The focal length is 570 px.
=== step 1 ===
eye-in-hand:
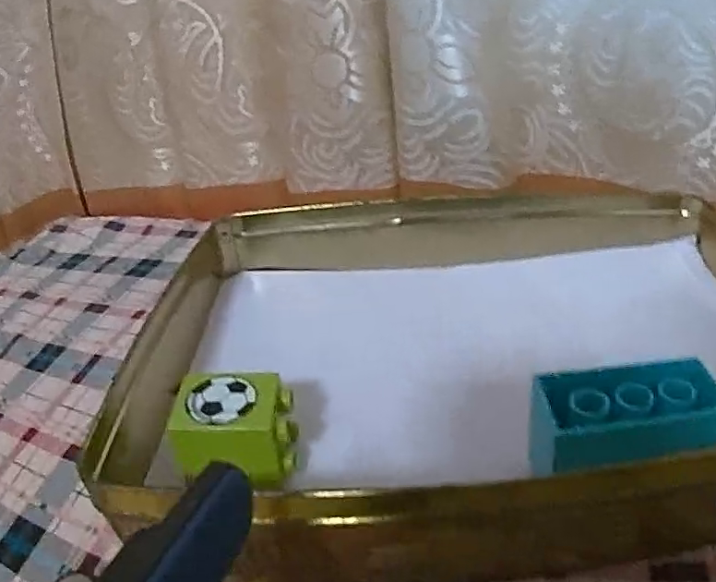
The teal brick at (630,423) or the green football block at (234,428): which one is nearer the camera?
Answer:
teal brick
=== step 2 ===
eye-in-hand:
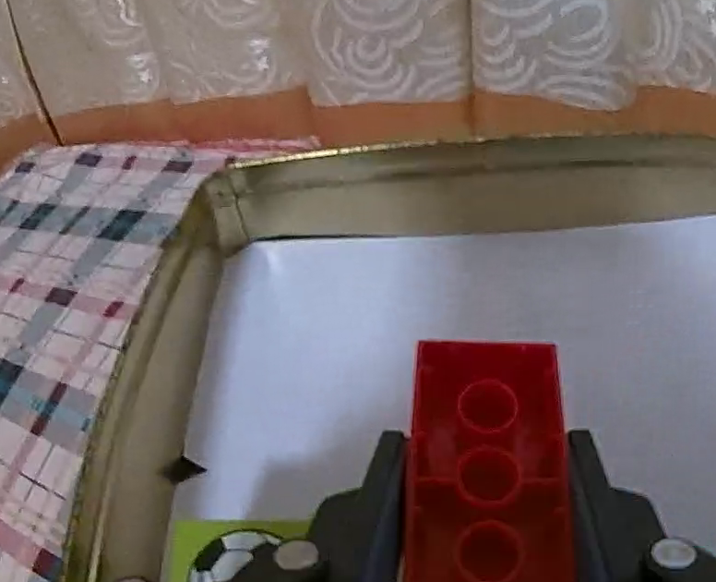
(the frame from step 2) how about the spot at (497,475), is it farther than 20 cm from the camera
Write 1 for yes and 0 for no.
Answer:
0
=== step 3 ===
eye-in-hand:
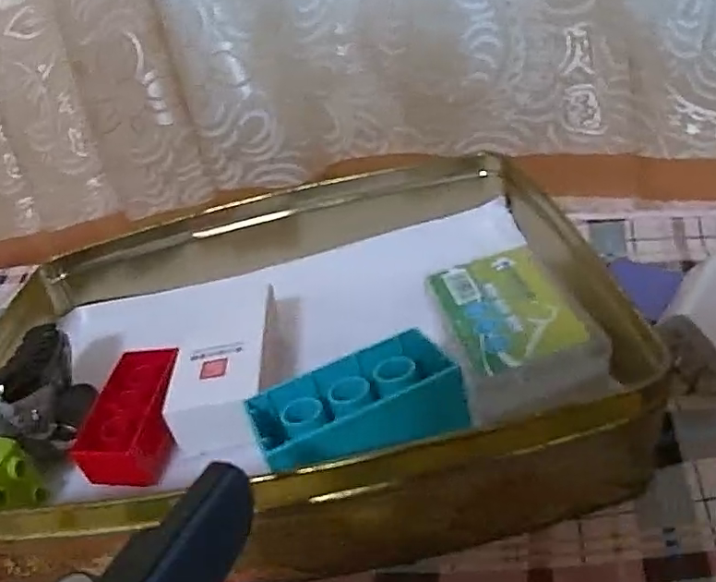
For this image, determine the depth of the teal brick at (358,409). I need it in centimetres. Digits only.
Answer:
16.4
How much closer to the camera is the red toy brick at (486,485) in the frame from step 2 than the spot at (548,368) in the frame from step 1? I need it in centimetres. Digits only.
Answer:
14.1
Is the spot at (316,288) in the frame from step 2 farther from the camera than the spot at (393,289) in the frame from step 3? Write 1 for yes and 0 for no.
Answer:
0
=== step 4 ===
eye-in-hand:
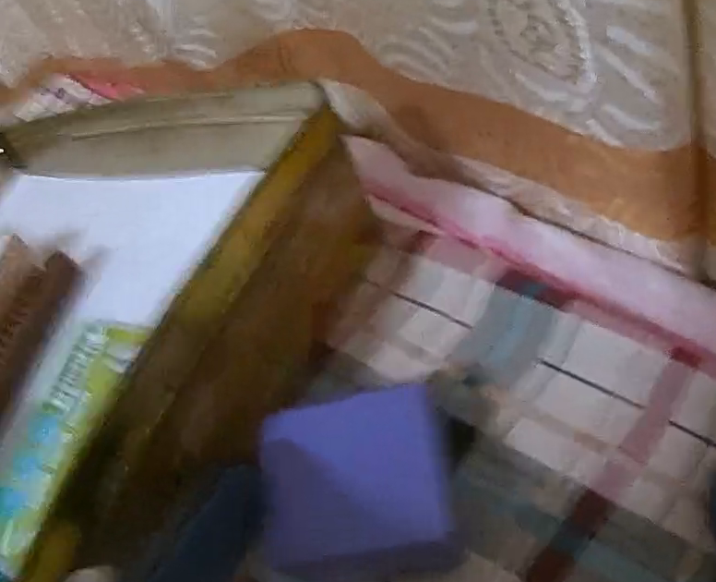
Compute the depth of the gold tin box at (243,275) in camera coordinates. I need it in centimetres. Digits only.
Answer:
12.4
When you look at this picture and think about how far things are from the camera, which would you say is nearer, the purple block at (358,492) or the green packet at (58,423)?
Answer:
purple block
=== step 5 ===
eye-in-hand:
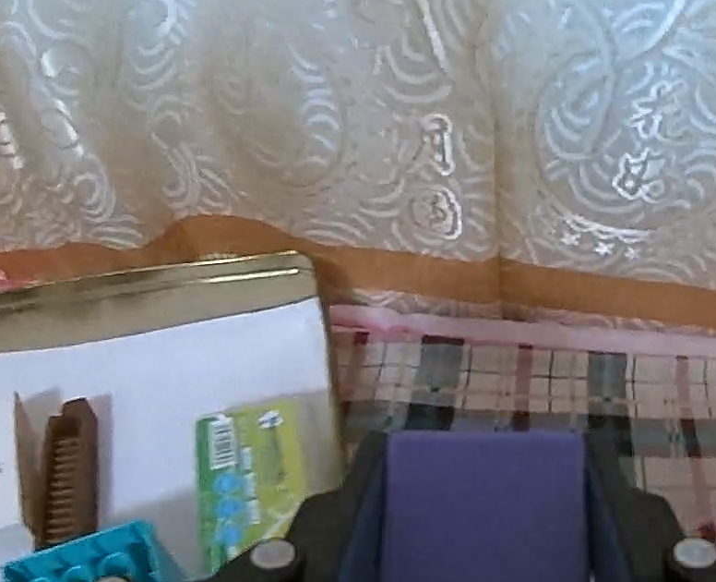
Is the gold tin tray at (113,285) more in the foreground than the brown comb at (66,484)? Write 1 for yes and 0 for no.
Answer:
0
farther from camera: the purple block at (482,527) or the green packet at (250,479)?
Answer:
green packet
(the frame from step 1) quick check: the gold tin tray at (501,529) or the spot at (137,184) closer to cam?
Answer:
gold tin tray at (501,529)
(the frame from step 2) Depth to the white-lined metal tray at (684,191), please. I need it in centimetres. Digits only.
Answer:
19.9
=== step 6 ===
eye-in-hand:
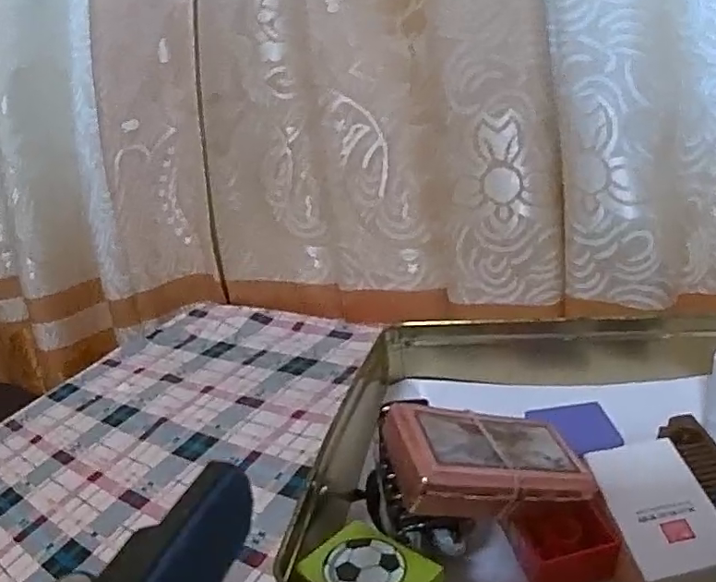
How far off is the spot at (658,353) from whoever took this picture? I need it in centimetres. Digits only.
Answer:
29.3
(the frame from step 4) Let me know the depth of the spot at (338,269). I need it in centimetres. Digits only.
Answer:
15.8
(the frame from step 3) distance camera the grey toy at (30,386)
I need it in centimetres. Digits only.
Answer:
21.2
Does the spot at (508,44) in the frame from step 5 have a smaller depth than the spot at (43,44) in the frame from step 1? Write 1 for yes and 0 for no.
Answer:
1
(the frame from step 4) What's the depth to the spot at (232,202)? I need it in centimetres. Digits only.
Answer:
20.4
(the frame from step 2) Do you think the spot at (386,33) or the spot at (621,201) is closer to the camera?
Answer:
spot at (621,201)
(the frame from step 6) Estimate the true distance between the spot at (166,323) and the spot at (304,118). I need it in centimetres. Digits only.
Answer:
23.5
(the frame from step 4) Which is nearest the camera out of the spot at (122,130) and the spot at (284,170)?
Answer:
spot at (284,170)
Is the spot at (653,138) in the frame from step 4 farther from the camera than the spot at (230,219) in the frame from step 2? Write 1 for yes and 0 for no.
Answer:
0
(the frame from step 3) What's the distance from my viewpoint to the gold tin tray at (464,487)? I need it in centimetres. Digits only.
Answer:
14.7
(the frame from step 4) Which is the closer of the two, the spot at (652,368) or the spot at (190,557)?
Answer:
spot at (190,557)
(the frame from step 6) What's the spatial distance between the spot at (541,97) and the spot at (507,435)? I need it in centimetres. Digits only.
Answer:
22.0
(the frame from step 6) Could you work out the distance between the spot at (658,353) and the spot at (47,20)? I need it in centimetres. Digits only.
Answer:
62.6
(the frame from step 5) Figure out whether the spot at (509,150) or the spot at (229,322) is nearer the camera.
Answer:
spot at (509,150)
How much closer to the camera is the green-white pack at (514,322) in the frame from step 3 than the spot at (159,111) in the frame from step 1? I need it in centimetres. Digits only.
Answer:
21.2
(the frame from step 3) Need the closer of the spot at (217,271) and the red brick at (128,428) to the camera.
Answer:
red brick at (128,428)
